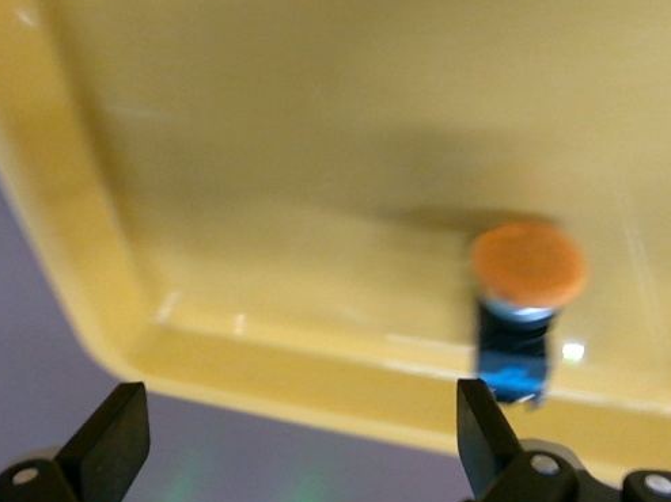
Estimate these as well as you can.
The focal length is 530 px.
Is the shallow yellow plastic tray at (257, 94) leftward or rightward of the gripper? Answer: Left, judging by the image.
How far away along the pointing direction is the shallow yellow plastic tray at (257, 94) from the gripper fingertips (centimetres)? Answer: Something like 4.7 centimeters.
